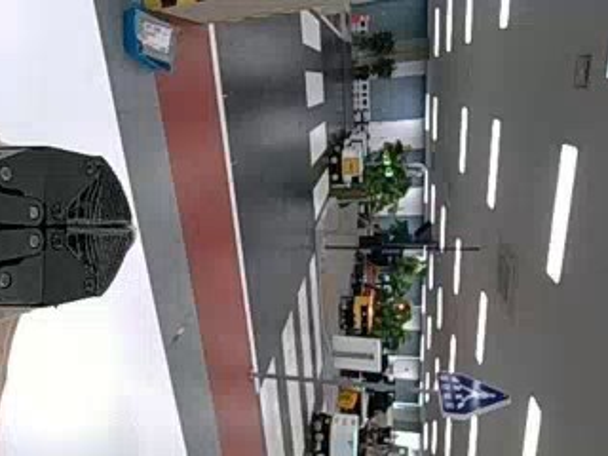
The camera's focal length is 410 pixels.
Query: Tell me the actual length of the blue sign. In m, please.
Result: 0.47
